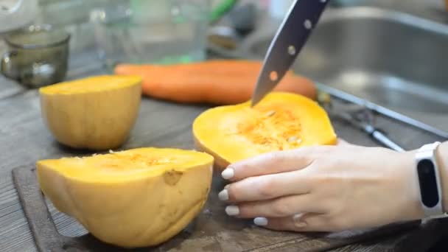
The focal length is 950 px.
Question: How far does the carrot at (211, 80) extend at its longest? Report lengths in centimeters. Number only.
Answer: 22

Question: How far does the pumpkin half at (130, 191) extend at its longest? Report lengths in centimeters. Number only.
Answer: 13

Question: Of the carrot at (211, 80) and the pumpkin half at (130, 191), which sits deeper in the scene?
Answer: carrot

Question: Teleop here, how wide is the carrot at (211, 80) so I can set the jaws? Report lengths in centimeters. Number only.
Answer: 5

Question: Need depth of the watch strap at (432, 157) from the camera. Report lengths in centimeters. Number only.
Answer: 75

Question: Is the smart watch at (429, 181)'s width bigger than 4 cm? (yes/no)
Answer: No

